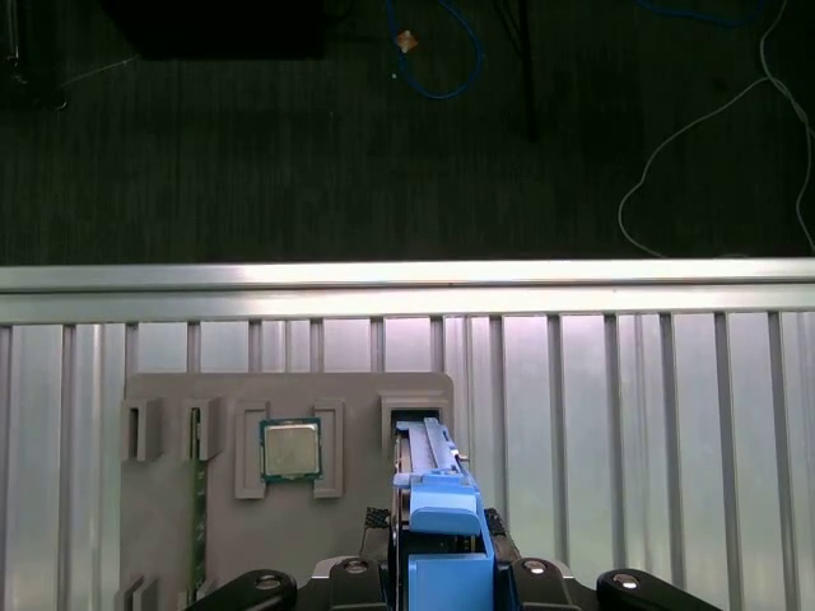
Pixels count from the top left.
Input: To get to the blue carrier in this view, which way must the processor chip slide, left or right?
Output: Right.
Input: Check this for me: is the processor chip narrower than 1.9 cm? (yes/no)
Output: No.
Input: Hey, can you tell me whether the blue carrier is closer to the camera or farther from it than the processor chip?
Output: Closer.
